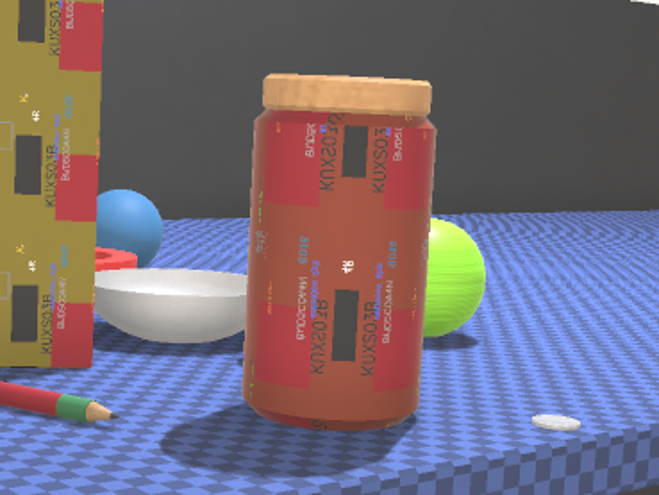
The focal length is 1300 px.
The camera's distance to the ball located at column 129, row 224 comes out to 98 cm.
Between the pen located at column 29, row 399 and the ball located at column 129, row 224, the distance is 44 cm.
The actual distance between the spot at pixel column 383, row 354 and the spot at pixel column 417, row 336 is close to 2 cm.
The distance separating the spot at pixel column 259, row 109 and the spot at pixel column 59, row 360 is roughly 97 cm.
The distance of the spot at pixel column 4, row 27 from the spot at pixel column 352, row 395 is about 25 cm.
The pen located at column 29, row 399 is at a depth of 55 cm.
The spot at pixel column 4, row 27 has a depth from the camera of 62 cm.
